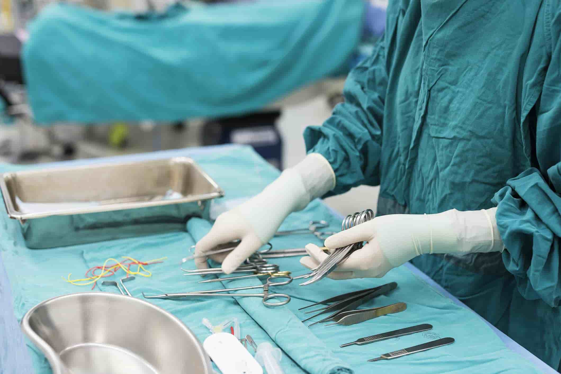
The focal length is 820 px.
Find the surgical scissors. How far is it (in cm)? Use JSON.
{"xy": [237, 288], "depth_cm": 99.9}
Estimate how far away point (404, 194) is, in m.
1.134
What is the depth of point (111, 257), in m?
1.110
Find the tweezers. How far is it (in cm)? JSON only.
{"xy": [352, 302], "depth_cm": 99.2}
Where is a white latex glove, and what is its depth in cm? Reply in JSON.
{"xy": [409, 240], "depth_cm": 97.4}
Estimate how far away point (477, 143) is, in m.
0.997
